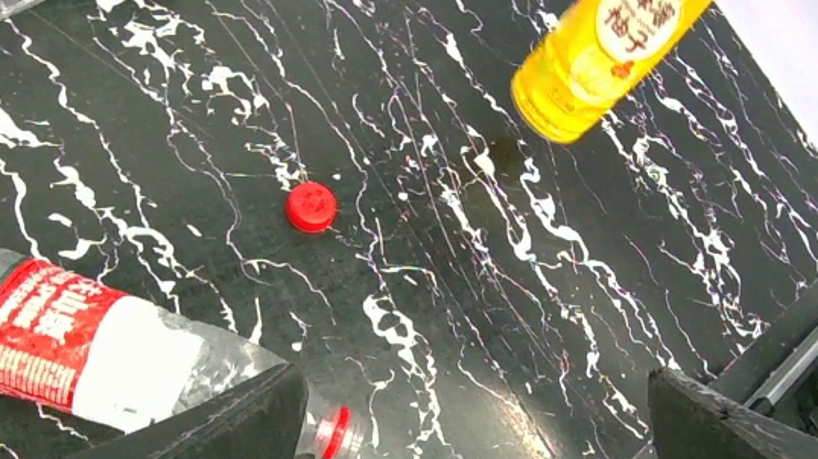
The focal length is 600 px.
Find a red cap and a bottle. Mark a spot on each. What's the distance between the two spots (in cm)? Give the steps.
Red cap: pixel (310, 208), depth: about 38.8 cm
Bottle: pixel (634, 14), depth: about 35.8 cm
Gap in the image plane: about 23.4 cm
Depth gap = 38.8 - 35.8 = 3.0 cm
Distance = sqrt(gap in the image plane^2 + depth gap^2) = sqrt(23.4^2 + 3.0^2) = 23.6 cm
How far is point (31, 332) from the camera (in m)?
0.261
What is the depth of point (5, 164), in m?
0.332
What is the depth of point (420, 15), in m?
0.498
